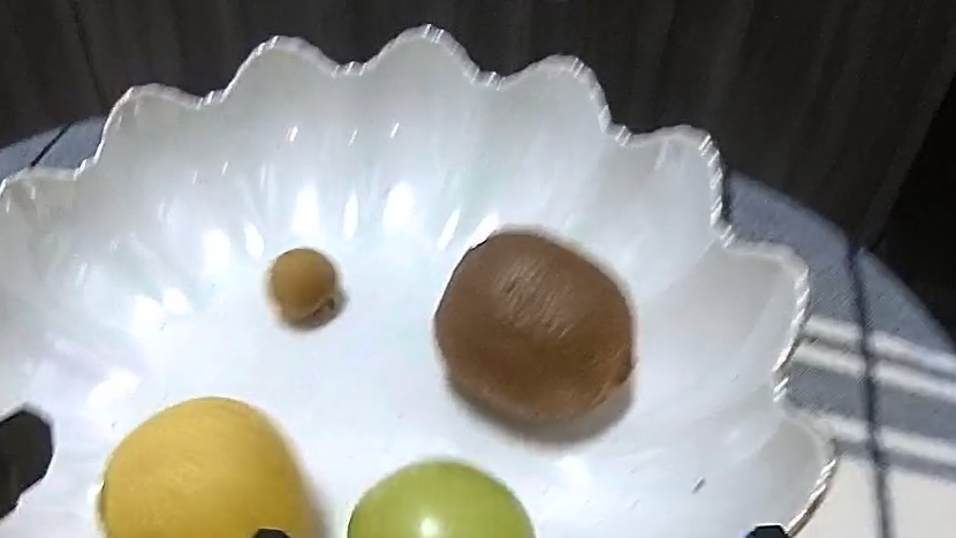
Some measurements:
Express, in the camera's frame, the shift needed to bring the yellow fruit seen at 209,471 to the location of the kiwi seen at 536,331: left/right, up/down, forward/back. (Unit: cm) right: 8.1, up: 3.5 and forward: 4.1
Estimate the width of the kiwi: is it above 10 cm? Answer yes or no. no
